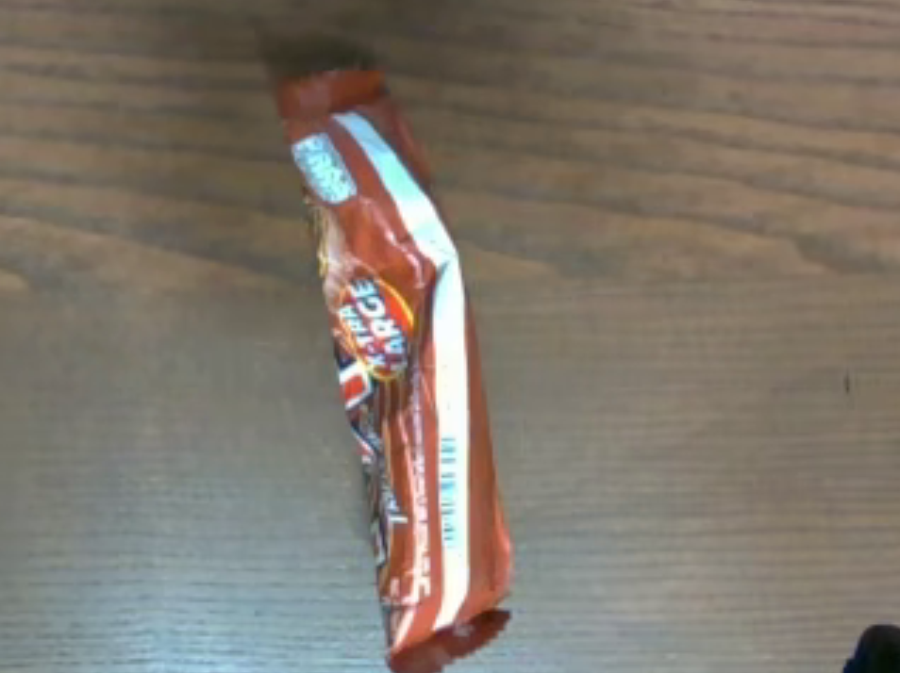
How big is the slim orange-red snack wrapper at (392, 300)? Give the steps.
Physical span ≈ 16.8 cm
Endpoints: (347, 69), (463, 655)
Apparent span = √((463 - 347)² + (655 - 69)²) = 597 px
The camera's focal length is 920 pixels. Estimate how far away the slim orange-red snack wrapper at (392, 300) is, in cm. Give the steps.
Distance from the camera = focal length × physical span / apparent span = 920 × 16.8 / 597 = 25.9 cm
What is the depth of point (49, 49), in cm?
27.7
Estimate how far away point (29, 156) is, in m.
0.275
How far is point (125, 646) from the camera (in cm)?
27.3
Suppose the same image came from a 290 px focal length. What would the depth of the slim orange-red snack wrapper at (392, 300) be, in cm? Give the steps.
Distance from the camera = focal length × physical span / apparent span = 290 × 16.8 / 597 = 8.2 cm
